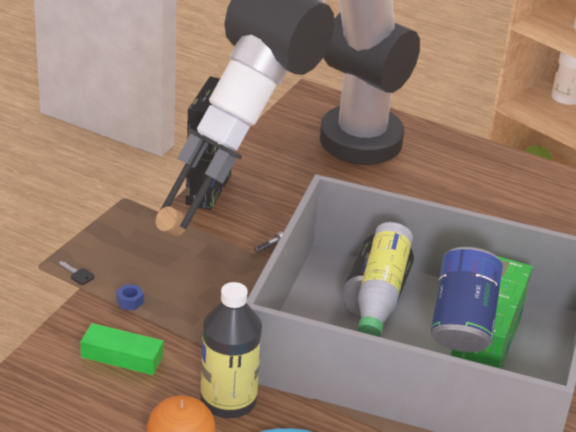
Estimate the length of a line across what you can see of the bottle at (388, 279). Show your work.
Actual size ≈ 4.8 cm
Endpoints: (364, 274), (401, 283)
Apparent size = sqrt((401 - 364)^2 + (283 - 274)^2) = 38 px
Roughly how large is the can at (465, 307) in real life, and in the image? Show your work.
Actual size ≈ 12.6 cm
Endpoints: (459, 350), (474, 248)
Apparent size = sqrt((474 - 459)^2 + (350 - 248)^2) = 103 px
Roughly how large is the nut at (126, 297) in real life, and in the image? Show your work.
Actual size ≈ 3.6 cm
Endpoints: (116, 297), (143, 297)
Apparent size = 143 - 116 = 27 px
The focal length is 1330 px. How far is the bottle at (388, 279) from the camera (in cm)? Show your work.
Distance from the camera = focal length * actual size / apparent size = 1330 * 4.8 / 38 = 168.0 cm
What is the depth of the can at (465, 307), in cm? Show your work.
Distance from the camera = focal length * actual size / apparent size = 1330 * 12.6 / 103 = 162.7 cm
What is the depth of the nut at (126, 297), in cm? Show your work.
Distance from the camera = focal length * actual size / apparent size = 1330 * 3.6 / 27 = 177.3 cm
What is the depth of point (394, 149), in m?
2.08
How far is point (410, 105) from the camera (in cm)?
387.3
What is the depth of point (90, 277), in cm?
180.5
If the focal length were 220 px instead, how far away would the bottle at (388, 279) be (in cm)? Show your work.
Distance from the camera = focal length * actual size / apparent size = 220 * 4.8 / 38 = 27.8 cm
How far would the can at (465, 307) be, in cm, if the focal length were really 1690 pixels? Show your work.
Distance from the camera = focal length * actual size / apparent size = 1690 * 12.6 / 103 = 206.7 cm
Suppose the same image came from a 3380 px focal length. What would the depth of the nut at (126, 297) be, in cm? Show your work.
Distance from the camera = focal length * actual size / apparent size = 3380 * 3.6 / 27 = 450.7 cm
